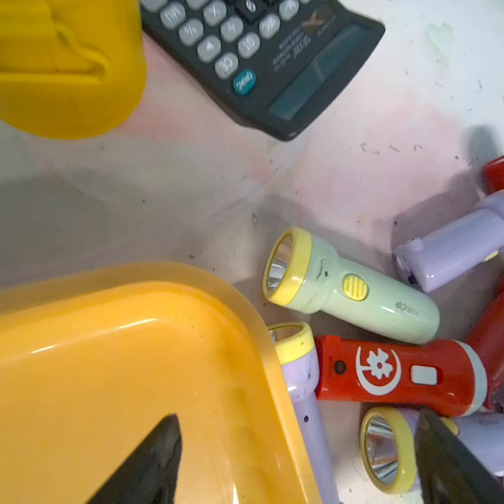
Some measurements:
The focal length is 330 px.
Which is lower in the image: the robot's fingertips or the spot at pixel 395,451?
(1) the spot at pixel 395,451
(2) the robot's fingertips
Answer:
1
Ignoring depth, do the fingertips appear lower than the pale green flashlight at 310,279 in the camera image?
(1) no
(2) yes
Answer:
2
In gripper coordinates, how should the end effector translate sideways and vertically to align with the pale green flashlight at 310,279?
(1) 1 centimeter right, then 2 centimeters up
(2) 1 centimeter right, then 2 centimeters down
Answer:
2
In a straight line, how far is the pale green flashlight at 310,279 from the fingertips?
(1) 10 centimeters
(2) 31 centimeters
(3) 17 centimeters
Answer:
1
